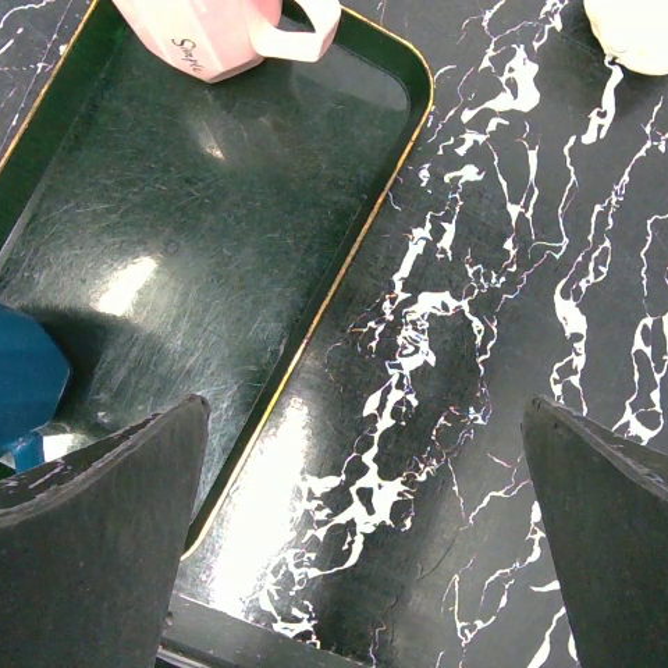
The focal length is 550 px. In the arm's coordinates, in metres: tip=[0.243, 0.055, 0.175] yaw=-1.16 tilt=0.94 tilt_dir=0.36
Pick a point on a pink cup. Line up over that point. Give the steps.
Pink cup: at (210, 41)
Going straight down, the gripper lands at: (351, 393)
Gap right in the image ≈ -0.065 m
Gap up in the image ≈ 0.163 m
Image right, in the arm's axes = (cos(yaw), sin(yaw)) = (cos(-1.16), sin(-1.16)) = (0.399, -0.917)
Image up, in the arm's axes = (-sin(yaw), cos(yaw)) = (0.917, 0.399)
Move = gap right * image right + gap up * image up = -0.065 * (0.399, -0.917) + 0.163 * (0.917, 0.399) = (0.124, 0.125) m
Target = tip + move = (0.243, 0.055) + (0.124, 0.125) = (0.367, 0.180) m
Length of the move = sqrt(0.124^2 + 0.125^2) = 0.176 m
Lined up before moving (within 0.02 m)? 0.176 >= 0.02, so no
